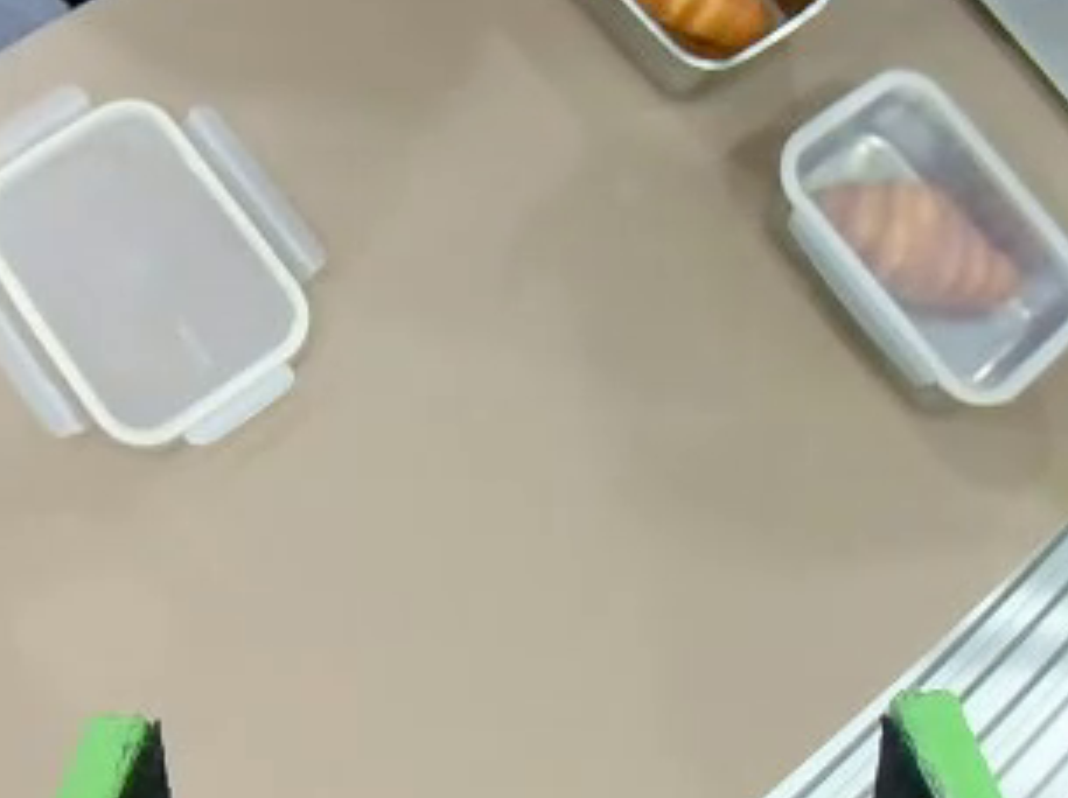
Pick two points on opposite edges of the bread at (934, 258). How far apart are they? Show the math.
Actual span ≈ 10.9 cm
Edge pixels: (858, 182), (985, 309)
Span in pixels = √((985 - 858)² + (309 - 182)²) = 180 px
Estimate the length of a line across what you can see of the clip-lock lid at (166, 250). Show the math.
Actual span ≈ 13.4 cm
Edge pixels: (36, 341), (237, 201)
Span in pixels = √((237 - 36)² + (341 - 201)²) = 245 px
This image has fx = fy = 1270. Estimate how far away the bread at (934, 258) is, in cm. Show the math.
Distance from the camera = focal length · actual span / span in pixels = 1270 · 10.9 / 180 = 76.9 cm
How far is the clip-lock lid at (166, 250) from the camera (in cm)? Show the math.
Distance from the camera = focal length · actual span / span in pixels = 1270 · 13.4 / 245 = 69.5 cm
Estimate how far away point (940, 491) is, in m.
0.71
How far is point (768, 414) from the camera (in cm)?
70.6
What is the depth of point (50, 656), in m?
0.60
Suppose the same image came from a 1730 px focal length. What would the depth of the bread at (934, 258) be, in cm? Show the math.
Distance from the camera = focal length · actual span / span in pixels = 1730 · 10.9 / 180 = 104.8 cm
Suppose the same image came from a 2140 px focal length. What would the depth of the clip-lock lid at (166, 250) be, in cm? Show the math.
Distance from the camera = focal length · actual span / span in pixels = 2140 · 13.4 / 245 = 117.0 cm
